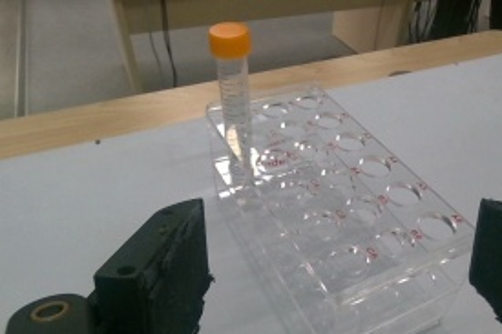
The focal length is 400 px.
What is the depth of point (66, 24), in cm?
227.6
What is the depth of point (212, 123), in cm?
23.6
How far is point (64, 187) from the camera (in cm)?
29.0
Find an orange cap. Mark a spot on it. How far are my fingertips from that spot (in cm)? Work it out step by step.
Where the fingertips would meet: at (332, 245), depth ≈ 11.4 cm
Orange cap: at (227, 35), depth ≈ 19.4 cm
Forward = object depth - fingertip depth = 19.4 - 11.4 = 8.0 cm
Right of the fingertips ≈ -4.5 cm
Down from the fingertips ≈ -9.8 cm
Straight-line distance = √(forward² + right² + down²) = √(8.0² + (-4.5)² + (-9.8)²) = 13.4 cm
